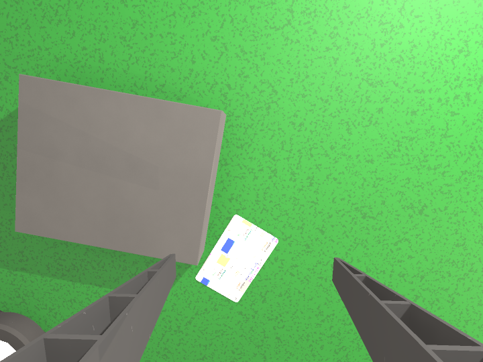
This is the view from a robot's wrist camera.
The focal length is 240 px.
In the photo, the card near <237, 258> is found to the left of the gripper.
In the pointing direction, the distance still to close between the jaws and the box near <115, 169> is 6 centimetres.
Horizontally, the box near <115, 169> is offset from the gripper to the left.
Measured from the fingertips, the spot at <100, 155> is 16 centimetres away.
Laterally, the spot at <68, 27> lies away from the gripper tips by 17 centimetres to the left.
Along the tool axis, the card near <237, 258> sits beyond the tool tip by 9 centimetres.
